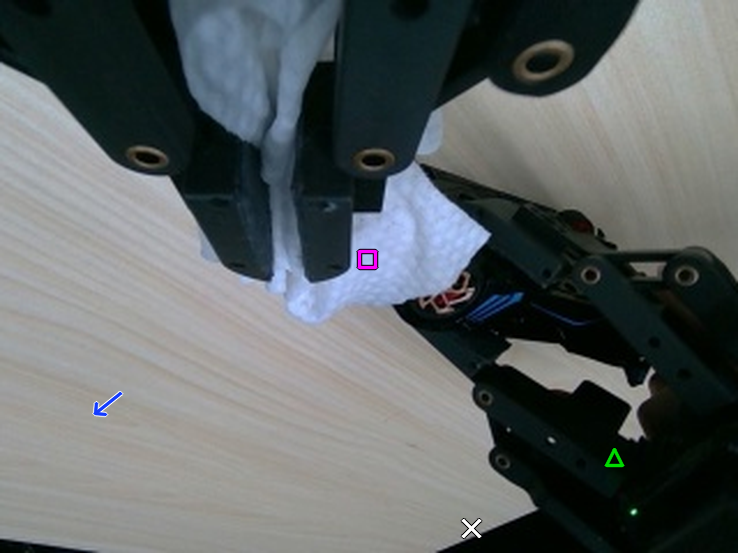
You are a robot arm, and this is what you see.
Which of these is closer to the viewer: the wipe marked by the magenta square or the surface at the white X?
The wipe marked by the magenta square
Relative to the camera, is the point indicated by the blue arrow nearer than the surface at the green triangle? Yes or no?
No
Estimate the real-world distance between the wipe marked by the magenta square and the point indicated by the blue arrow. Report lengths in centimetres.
About 22.0 cm
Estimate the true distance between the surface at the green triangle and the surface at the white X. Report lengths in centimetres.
About 40.1 cm
